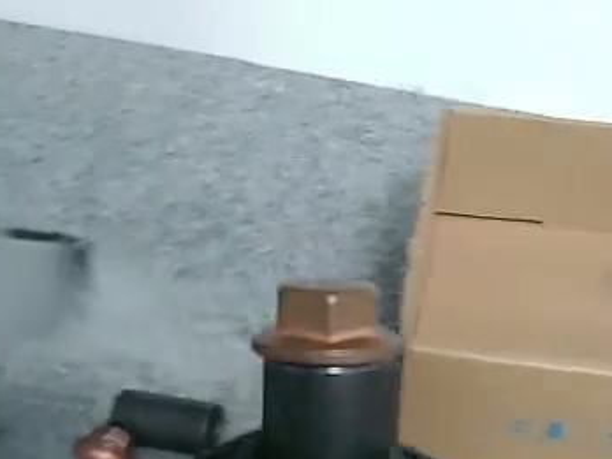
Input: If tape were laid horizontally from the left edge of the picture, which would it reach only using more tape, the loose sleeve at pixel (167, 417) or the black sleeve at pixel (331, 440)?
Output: the black sleeve
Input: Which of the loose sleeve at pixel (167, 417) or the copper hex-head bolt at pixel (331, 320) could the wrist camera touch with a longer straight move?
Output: the loose sleeve
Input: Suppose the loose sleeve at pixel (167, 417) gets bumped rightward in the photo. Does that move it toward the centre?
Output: yes
